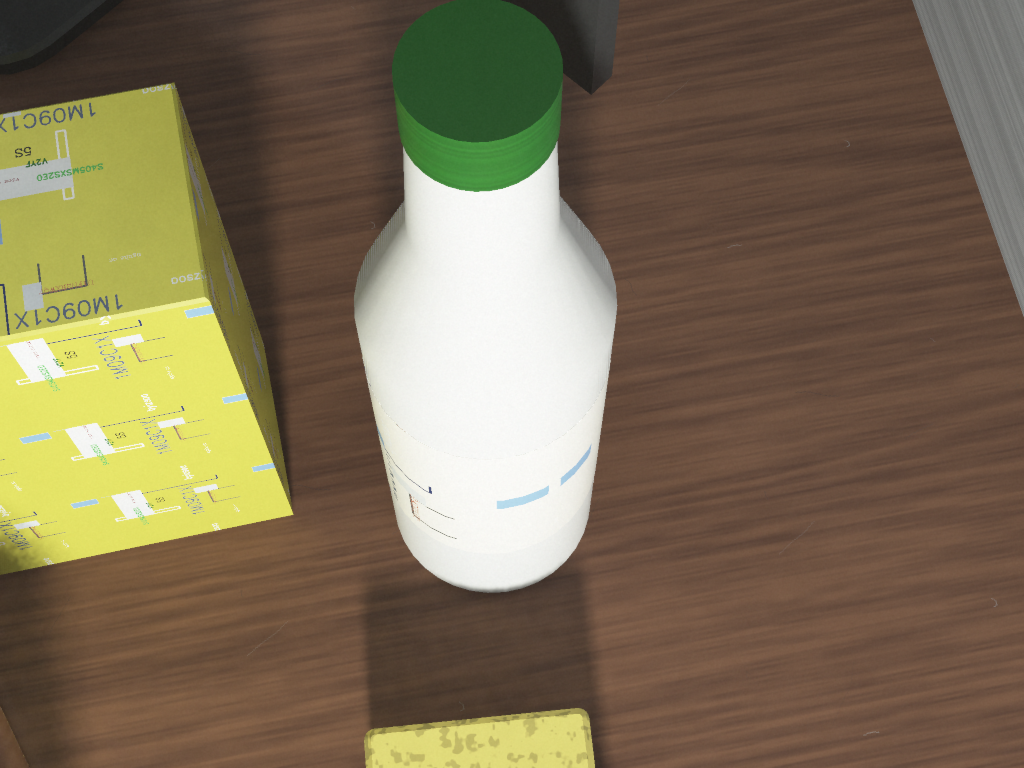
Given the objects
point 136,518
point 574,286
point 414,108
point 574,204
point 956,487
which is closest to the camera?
point 414,108

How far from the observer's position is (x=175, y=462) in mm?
437

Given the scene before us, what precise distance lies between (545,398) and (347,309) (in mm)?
178

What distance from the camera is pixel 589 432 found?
0.401 metres

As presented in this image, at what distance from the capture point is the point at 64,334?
0.357 meters

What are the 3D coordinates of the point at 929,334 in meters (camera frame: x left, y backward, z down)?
(-0.133, -0.519, -0.016)

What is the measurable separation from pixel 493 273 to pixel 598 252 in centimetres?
4.7

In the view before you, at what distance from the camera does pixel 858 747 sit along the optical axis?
18.41 inches

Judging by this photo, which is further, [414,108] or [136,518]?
[136,518]

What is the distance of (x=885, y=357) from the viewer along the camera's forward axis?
515 millimetres

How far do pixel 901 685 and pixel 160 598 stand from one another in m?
0.220

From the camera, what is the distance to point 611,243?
1.743ft

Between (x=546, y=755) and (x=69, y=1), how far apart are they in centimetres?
30.5

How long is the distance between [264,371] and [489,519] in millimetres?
108

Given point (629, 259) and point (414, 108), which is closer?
point (414, 108)

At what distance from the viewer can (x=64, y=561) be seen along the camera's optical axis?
0.488 meters

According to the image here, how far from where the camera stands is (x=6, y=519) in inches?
17.63

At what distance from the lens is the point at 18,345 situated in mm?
357

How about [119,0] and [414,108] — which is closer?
[414,108]

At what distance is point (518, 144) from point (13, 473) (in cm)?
20.0

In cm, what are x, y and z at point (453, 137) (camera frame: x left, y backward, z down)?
(1.0, -27.9, -4.2)

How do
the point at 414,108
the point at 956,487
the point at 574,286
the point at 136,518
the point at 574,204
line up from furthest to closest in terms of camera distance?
the point at 574,204
the point at 956,487
the point at 136,518
the point at 574,286
the point at 414,108

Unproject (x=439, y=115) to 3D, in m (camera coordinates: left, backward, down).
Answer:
(0.013, -0.281, -0.046)
